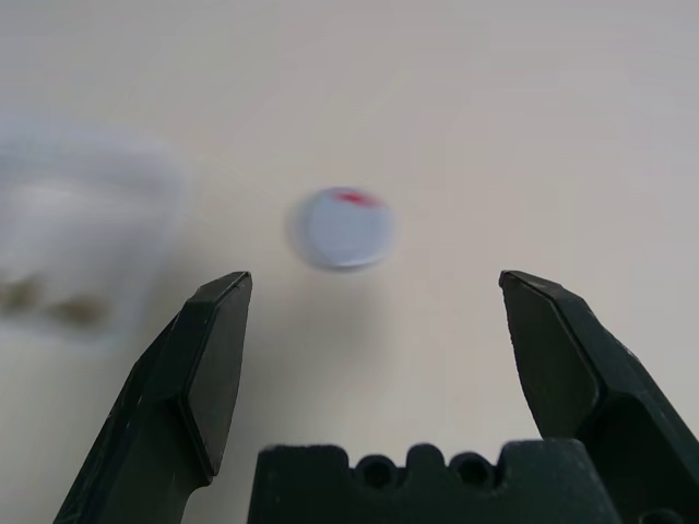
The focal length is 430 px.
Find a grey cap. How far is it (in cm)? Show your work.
Pixel: (345, 231)
Endpoints: (300, 228), (391, 228)
Size in pixels = 391 − 300 = 91 px
True size ≈ 4.9 cm
Depth = focal length × true size ÷ size in pixels = 430 × 4.9 ÷ 91 = 23.2 cm
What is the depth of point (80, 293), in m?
0.215
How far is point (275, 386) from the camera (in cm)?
19.8
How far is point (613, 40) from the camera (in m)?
0.310
